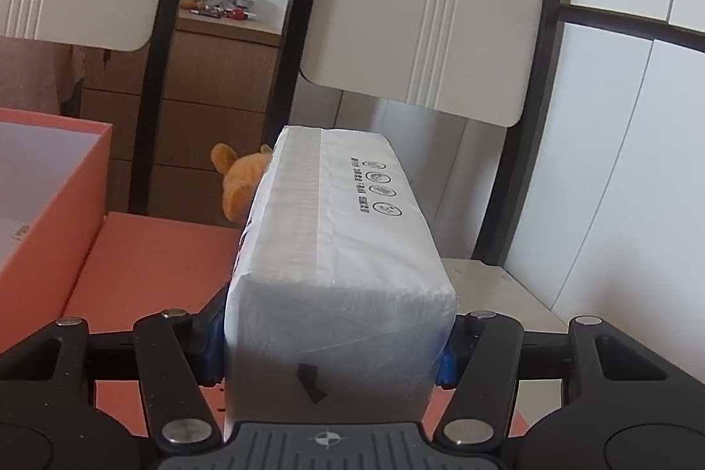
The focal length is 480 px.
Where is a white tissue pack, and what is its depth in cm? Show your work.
Location: (341, 302)
Edge pixels: (232, 278), (447, 278)
Size in the image = 447 − 232 = 215 px
Real size ≈ 4.6 cm
Depth = focal length × real size ÷ size in the image = 480 × 4.6 ÷ 215 = 10.3 cm
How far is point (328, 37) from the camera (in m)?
0.483
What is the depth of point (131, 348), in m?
0.091
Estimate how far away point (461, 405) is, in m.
0.067
